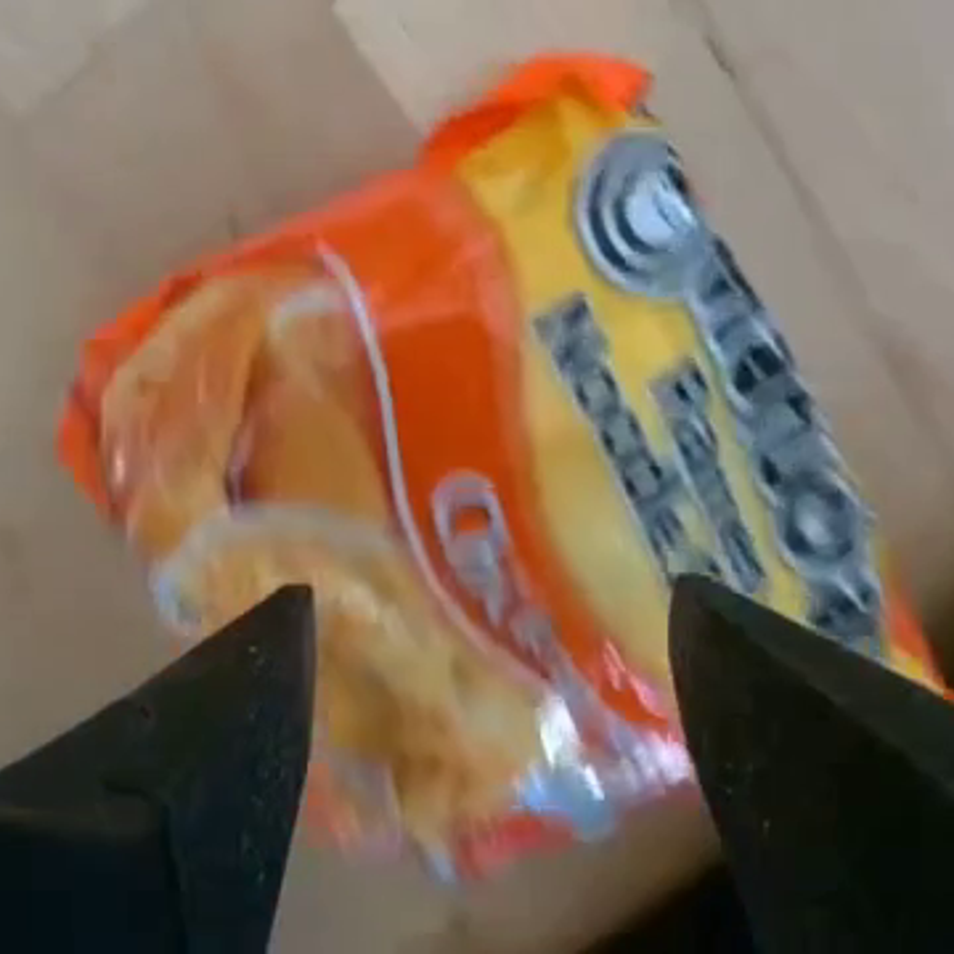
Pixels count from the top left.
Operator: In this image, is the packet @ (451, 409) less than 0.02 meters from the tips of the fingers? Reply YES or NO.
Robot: NO
